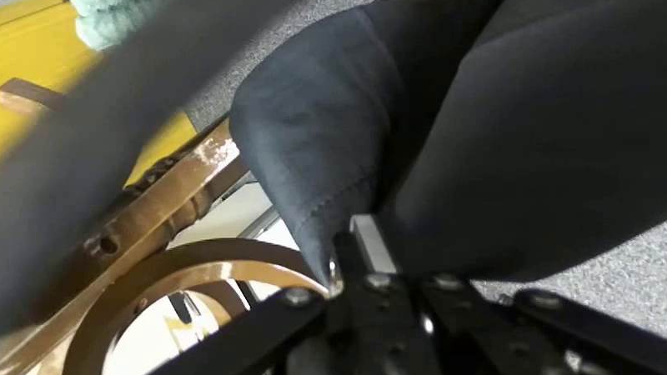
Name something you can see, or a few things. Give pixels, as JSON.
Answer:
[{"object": "blurred dark band", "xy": [92, 110]}, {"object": "coat", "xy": [576, 94]}]

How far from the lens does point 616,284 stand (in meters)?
1.926

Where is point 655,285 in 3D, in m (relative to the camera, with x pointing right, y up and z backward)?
(0.964, -0.297, -1.856)

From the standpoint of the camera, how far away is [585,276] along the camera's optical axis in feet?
6.465

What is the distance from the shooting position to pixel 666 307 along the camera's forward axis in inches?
74.03

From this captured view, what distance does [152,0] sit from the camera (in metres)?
0.286

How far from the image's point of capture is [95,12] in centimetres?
27.5

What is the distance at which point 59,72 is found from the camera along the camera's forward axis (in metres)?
2.297

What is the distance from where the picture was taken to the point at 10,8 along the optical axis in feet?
7.196

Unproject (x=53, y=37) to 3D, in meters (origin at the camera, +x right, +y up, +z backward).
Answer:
(-1.188, 0.637, -2.302)

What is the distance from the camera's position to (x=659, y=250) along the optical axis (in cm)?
179.0
